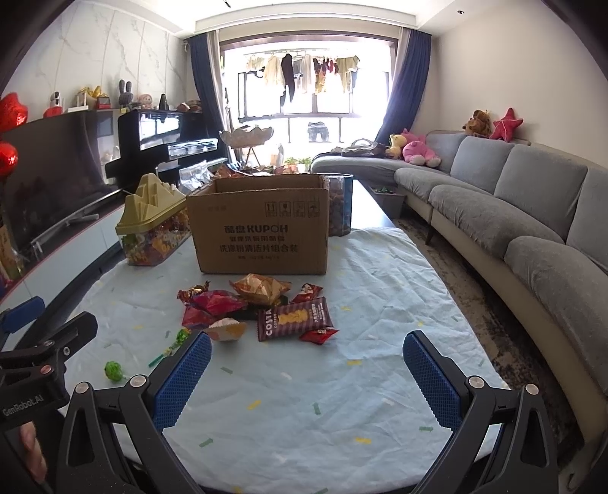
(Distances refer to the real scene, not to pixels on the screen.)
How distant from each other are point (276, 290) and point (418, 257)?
312mm

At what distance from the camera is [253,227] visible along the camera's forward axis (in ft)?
1.18

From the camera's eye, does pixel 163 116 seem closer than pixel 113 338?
No

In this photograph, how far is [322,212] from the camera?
348 millimetres

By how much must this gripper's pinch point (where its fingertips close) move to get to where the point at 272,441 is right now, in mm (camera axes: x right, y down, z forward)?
(-33, 128, 37)

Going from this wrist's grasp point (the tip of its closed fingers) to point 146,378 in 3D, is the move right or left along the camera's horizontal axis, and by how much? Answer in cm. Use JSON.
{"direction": "left", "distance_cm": 6.0}

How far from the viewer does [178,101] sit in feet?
6.93

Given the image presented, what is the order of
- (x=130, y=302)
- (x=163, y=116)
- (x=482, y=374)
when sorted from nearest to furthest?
(x=482, y=374), (x=130, y=302), (x=163, y=116)

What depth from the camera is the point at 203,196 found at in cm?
33.4

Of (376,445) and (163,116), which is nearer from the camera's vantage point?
(376,445)

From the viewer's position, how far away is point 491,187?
4.166 ft

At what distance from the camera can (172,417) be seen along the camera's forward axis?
0.200ft

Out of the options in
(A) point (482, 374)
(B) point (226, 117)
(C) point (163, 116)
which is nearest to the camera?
(A) point (482, 374)

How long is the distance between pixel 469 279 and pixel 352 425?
47.41 inches

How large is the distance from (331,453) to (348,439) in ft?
0.07

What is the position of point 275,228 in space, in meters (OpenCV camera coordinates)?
(-0.050, -0.052, 0.361)

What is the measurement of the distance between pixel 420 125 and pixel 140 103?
3169 millimetres

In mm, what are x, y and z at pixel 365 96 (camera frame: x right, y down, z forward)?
(942, -2677, 3037)

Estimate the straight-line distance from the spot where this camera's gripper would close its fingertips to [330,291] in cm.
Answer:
24.0

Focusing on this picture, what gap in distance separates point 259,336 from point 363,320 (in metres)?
0.14

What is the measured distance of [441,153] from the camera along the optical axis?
1.95m

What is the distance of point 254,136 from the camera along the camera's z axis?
2.191 ft

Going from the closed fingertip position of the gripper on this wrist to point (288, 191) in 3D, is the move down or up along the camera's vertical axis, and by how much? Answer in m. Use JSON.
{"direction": "up", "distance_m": 0.139}

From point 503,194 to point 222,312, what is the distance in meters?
1.73

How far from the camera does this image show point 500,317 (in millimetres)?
777

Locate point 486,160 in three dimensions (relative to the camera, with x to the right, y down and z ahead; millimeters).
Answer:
(1397, -788, 1302)

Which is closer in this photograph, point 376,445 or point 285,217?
point 376,445
